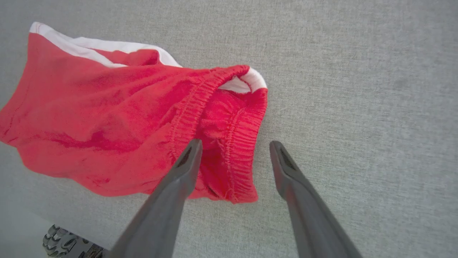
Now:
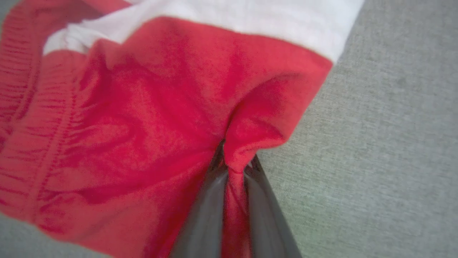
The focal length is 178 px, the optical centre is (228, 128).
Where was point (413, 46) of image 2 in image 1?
[348, 26]
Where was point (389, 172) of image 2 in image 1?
[334, 120]
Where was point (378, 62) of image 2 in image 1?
[318, 43]
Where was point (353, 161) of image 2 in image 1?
[305, 115]
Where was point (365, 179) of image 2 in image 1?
[315, 127]
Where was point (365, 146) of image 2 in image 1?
[312, 104]
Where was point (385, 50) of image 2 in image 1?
[324, 34]
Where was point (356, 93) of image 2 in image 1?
[303, 68]
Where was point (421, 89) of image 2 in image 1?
[356, 56]
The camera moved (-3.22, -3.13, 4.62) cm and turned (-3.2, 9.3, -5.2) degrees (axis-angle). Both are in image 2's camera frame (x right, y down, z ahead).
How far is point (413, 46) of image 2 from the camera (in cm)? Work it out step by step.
Match in image 1: (348, 26)
Lens distortion: too large to triangulate
Depth by eye ≈ 10.1 cm
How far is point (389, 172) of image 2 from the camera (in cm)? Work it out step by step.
Match in image 1: (334, 120)
Lens distortion: too large to triangulate
Depth by eye ≈ 9.5 cm
